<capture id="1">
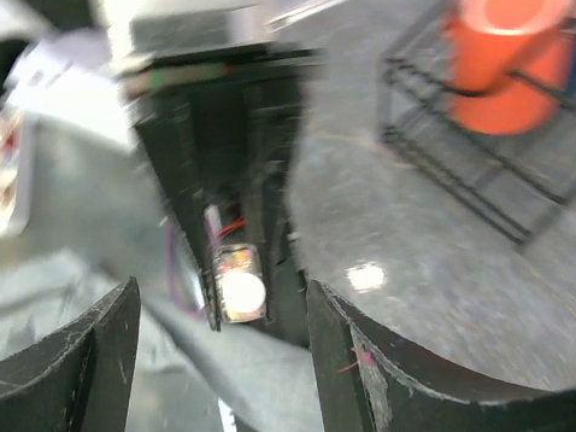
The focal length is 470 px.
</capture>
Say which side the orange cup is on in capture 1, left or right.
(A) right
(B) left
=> A
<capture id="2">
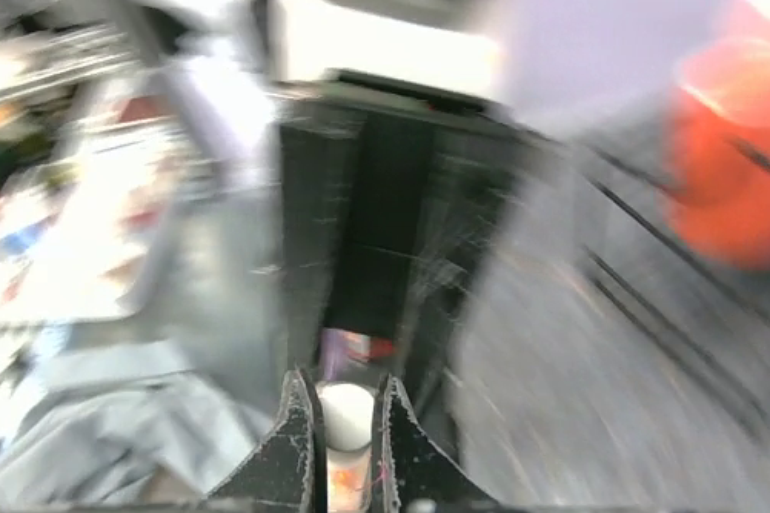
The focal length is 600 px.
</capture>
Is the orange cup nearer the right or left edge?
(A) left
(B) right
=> B
